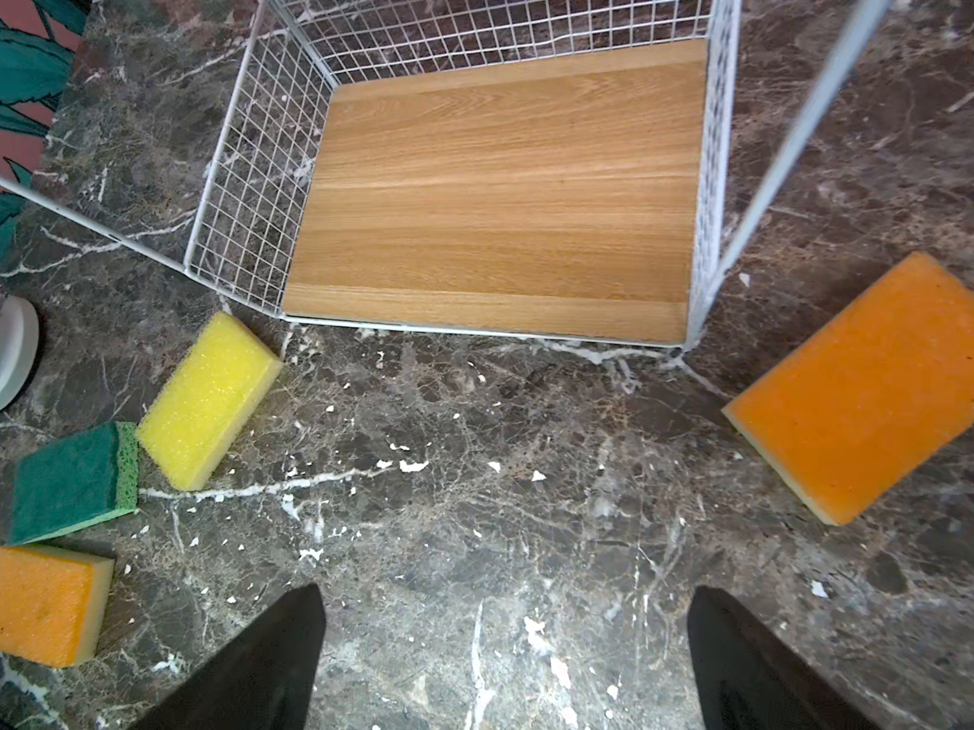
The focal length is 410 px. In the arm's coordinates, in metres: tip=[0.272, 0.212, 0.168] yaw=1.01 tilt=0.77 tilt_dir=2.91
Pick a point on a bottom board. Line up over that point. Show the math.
Bottom board: pixel (499, 190)
Where the gripper would land: (578, 539)
Offset right in the picture ~ -0.040 m
Offset up in the picture ~ 0.214 m
Picture right, in the arm's axes = (cos(yaw), sin(yaw)) = (cos(1.01), sin(1.01)) = (0.532, 0.847)
Picture up, in the arm's axes = (-sin(yaw), cos(yaw)) = (-0.847, 0.532)
Move = offset right * picture right + offset up * picture up = -0.040 * (0.532, 0.847) + 0.214 * (-0.847, 0.532) = (-0.203, 0.080) m
Target = tip + move = (0.272, 0.212) + (-0.203, 0.080) = (0.069, 0.292) m
Distance to move = sqrt((-0.203)**2 + 0.080**2) = 0.218 m
Lined up to begin with (within 0.02 m)? 0.218 >= 0.02, so no
